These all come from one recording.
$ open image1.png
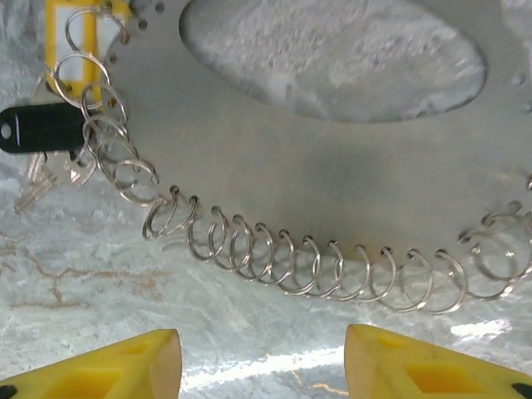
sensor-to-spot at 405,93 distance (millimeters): 138
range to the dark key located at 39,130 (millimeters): 166
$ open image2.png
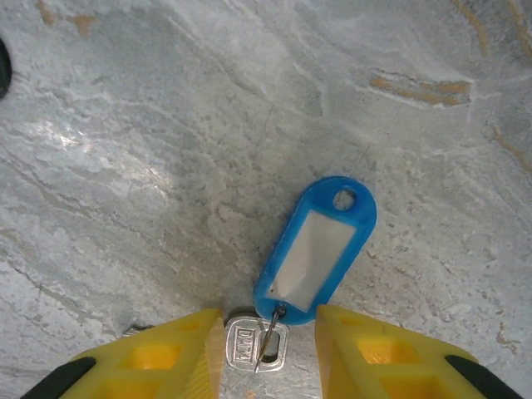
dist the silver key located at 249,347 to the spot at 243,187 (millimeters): 57
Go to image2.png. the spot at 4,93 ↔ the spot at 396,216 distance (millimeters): 102
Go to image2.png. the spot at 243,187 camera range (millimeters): 85
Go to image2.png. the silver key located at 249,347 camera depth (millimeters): 107
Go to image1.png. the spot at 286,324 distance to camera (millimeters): 157
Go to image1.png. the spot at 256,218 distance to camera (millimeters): 155
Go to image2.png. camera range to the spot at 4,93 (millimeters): 75
